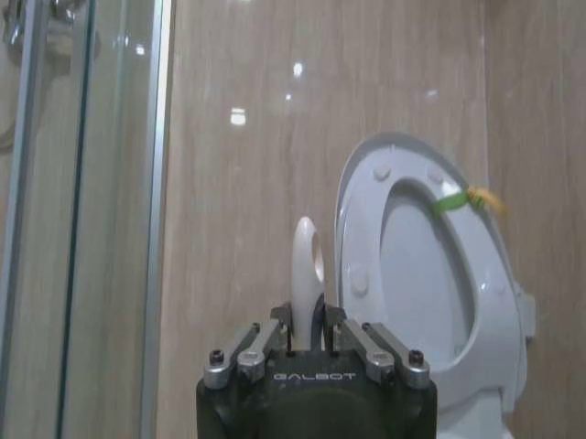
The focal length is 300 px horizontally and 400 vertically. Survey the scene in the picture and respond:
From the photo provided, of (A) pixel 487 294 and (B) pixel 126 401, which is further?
(B) pixel 126 401

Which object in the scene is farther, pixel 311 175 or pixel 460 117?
pixel 460 117

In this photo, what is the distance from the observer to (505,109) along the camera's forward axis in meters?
1.001

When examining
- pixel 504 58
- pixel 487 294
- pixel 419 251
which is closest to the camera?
pixel 487 294

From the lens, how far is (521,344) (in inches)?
23.36

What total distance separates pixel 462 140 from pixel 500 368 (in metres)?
0.660

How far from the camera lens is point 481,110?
1076 millimetres

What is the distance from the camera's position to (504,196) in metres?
0.997

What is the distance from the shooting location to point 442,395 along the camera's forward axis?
0.568 meters

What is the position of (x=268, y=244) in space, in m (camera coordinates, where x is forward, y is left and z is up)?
(0.897, 0.082, -0.051)

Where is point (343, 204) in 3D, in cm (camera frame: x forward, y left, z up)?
(63.2, -10.2, 2.8)

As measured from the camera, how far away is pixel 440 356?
0.612 m

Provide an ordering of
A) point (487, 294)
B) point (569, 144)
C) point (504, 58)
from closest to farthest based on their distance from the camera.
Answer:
point (487, 294), point (569, 144), point (504, 58)

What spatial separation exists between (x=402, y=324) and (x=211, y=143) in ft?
2.128

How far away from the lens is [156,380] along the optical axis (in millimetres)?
801

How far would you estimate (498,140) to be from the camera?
40.51 inches

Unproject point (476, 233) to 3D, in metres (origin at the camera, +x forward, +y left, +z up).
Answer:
(0.652, -0.400, -0.020)

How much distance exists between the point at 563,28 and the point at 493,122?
10.53 inches

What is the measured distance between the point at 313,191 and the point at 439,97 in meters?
0.535

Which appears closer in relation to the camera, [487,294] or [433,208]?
[487,294]

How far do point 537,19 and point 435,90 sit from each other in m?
0.303

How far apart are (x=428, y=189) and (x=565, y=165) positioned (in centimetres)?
45.4

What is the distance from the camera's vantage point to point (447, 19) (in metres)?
1.097
